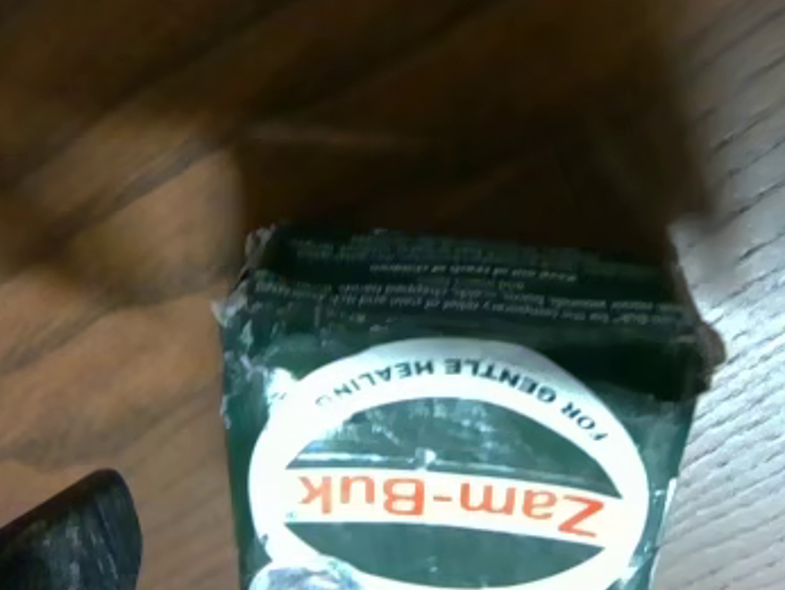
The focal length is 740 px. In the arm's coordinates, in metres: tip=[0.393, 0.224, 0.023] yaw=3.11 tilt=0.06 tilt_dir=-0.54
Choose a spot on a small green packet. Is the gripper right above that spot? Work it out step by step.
Small green packet: at (470, 377)
Where the gripper would land: (473, 482)
Error right in the image ≈ -0.001 m
Error up in the image ≈ 0.017 m
Image right, in the arm's axes = (cos(yaw), sin(yaw)) = (cos(3.11), sin(3.11)) = (-1.000, 0.032)
Image up, in the arm's axes = (-sin(yaw), cos(yaw)) = (-0.032, -1.000)
Move = error right × image right + error up × image up = -0.001 × (-1.000, 0.032) + 0.017 × (-0.032, -1.000) = (0.000, -0.017) m
Target = tip + move = (0.393, 0.224) + (0.000, -0.017) = (0.393, 0.207) m
Distance to move = √(0.000² + (-0.017)²) = 0.017 m
Lined up (within 0.02 m)? 0.017 < 0.02, so yes
